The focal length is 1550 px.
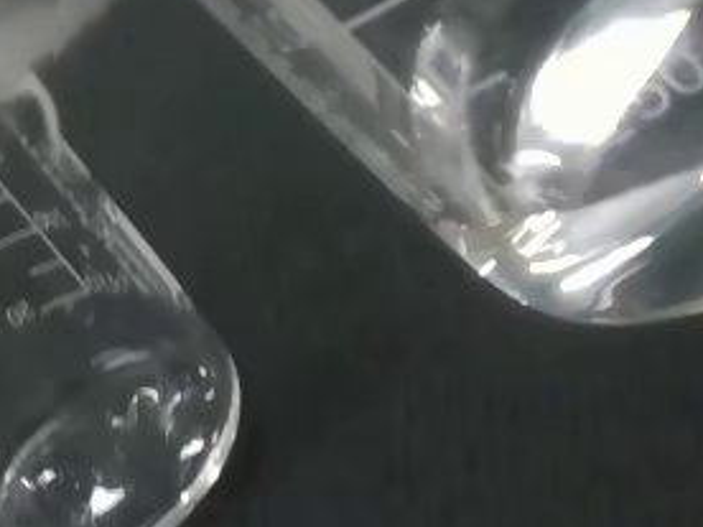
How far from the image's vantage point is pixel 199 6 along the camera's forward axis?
1.331 ft

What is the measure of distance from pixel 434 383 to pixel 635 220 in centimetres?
4.0

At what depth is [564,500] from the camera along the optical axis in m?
0.220

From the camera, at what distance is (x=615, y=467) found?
22.0cm

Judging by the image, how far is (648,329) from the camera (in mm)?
238

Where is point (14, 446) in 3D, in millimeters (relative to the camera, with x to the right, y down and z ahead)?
(-55, 30, 250)

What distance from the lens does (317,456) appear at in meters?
0.252

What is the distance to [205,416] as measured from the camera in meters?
0.264

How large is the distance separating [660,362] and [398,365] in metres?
0.046

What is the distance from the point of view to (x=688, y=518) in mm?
208

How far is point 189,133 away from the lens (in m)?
0.358

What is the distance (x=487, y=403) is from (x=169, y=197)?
121mm

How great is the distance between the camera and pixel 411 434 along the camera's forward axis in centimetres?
24.5

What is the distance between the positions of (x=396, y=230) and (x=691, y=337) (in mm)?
72

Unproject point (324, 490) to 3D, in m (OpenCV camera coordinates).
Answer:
(-0.004, 0.036, 0.245)

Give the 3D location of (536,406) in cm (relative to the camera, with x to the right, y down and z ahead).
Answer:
(2.8, 2.2, 23.6)

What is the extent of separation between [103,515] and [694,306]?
100mm

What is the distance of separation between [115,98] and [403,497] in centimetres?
18.7
